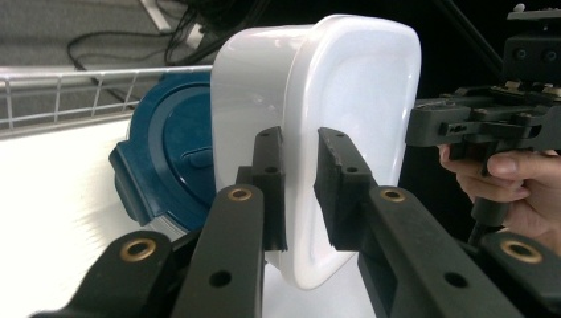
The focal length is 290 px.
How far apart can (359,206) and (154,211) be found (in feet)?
0.394

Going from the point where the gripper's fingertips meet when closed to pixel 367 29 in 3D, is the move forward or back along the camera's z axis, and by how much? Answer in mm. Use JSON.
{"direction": "forward", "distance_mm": 28}

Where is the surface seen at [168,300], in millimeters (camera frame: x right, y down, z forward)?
(-22, 28, 57)

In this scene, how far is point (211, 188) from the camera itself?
0.606ft

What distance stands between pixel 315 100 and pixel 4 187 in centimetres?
20.8

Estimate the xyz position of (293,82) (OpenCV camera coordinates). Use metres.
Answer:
(0.005, -0.029, 0.111)

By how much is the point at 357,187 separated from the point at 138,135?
0.482ft

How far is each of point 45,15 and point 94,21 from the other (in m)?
0.201

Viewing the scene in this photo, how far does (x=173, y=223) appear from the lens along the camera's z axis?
0.527ft

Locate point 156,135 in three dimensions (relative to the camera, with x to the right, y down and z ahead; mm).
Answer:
(-79, -15, 183)

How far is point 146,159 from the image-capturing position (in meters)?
0.170

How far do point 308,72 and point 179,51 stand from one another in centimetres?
181.0

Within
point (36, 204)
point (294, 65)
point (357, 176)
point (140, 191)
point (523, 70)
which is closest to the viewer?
point (357, 176)

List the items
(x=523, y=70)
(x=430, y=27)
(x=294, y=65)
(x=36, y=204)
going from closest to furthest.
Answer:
(x=294, y=65) → (x=36, y=204) → (x=523, y=70) → (x=430, y=27)

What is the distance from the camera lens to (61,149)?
8.41 inches

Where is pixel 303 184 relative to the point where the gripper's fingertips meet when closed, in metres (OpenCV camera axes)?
(0.005, 0.016, 0.019)

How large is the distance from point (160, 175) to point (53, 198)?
9.1 cm

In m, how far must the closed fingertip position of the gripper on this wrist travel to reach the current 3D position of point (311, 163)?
0.023

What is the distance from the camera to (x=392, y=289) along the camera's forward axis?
0.065m

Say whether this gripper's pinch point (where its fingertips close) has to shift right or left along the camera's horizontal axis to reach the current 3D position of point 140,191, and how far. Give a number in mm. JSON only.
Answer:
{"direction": "left", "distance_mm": 83}

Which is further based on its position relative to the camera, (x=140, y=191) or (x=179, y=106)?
(x=179, y=106)

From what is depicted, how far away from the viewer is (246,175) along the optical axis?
0.300ft

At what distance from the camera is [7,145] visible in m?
0.196

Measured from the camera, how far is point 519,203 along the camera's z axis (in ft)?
0.786

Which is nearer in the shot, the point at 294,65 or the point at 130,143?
the point at 294,65

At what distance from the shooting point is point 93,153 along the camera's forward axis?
0.740ft

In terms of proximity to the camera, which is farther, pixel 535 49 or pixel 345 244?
pixel 535 49
